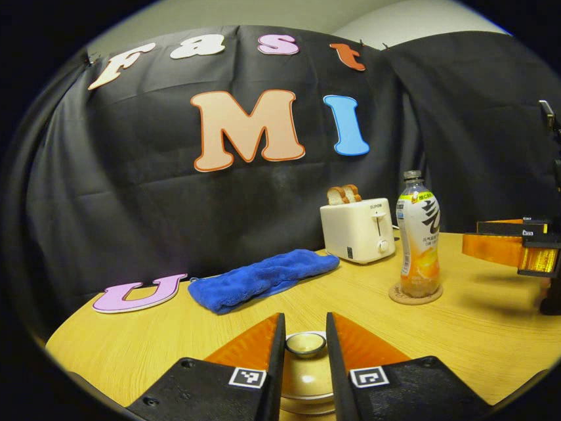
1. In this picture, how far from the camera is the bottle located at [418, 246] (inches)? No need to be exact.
about 9 inches
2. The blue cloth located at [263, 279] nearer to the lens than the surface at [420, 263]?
nope
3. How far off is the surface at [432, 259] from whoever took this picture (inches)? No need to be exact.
about 9 inches
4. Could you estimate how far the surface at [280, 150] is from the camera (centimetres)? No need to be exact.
about 83 centimetres
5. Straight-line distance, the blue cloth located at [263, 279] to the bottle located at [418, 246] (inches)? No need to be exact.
about 13 inches
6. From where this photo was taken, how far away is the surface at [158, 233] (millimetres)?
about 681 millimetres
